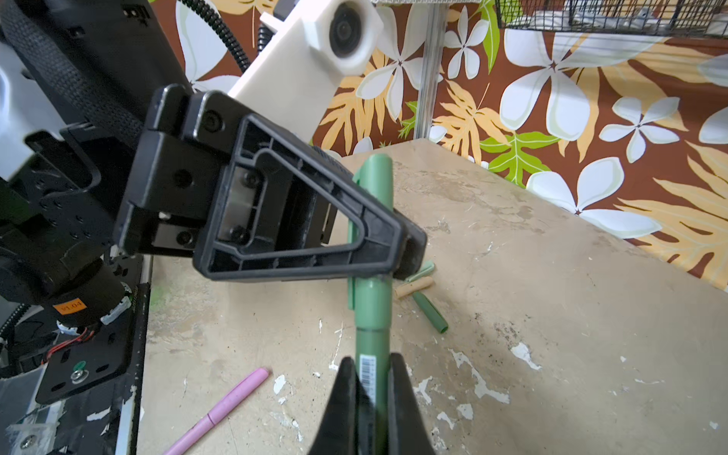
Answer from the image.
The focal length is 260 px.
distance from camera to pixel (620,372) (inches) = 11.1
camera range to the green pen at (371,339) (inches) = 3.3
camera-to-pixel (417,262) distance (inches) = 3.6
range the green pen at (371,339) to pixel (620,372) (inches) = 14.1
